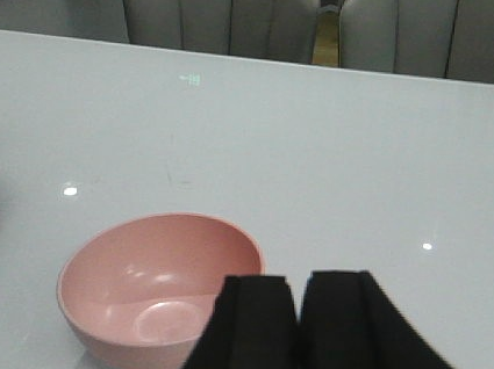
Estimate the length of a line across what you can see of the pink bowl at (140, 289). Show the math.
Physical span ≈ 13.3 cm
Opposite edges: (90, 352), (208, 217)
Span in the image = √((208 − 90)² + (352 − 217)²) = 179 px
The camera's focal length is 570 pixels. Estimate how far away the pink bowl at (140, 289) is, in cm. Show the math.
Depth = focal length × physical span / span in the image = 570 × 13.3 / 179 = 42.4 cm
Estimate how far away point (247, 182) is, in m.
0.60
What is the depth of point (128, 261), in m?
0.43
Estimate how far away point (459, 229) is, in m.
0.54
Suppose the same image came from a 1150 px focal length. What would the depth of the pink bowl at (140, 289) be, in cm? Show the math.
Depth = focal length × physical span / span in the image = 1150 × 13.3 / 179 = 85.4 cm
